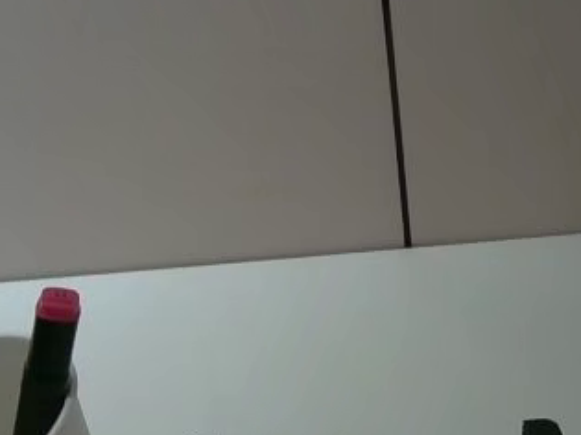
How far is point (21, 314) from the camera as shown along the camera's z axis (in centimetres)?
52.5

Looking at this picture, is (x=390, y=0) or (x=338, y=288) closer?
(x=390, y=0)

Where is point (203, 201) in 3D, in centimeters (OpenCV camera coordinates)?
(-5.8, -1.0, 50.2)

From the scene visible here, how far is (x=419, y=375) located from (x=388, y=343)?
0.101 feet

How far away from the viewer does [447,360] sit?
41.7cm

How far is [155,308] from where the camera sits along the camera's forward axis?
49.8 centimetres

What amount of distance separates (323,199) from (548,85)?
6.40 inches

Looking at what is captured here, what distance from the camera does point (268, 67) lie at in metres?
0.441

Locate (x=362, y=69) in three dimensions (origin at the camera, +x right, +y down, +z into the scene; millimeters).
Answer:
(44, -89, 435)

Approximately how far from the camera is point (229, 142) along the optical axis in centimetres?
47.4

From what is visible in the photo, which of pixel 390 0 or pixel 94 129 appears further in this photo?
pixel 94 129

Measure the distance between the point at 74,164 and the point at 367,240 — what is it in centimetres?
20.3

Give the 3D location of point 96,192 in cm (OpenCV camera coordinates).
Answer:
(-13.0, -1.7, 50.7)

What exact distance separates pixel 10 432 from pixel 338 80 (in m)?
0.260

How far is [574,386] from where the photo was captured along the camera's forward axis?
1.261 ft

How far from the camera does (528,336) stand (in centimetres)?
41.9

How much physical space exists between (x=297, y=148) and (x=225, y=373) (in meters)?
0.148

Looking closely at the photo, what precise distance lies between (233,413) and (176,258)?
6.10 inches

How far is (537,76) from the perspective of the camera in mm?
426

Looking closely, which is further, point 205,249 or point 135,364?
point 205,249

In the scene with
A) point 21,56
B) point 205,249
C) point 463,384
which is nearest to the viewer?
point 463,384

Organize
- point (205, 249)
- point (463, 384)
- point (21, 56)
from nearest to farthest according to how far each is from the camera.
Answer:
point (463, 384)
point (21, 56)
point (205, 249)

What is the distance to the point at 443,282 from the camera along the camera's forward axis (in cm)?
47.0
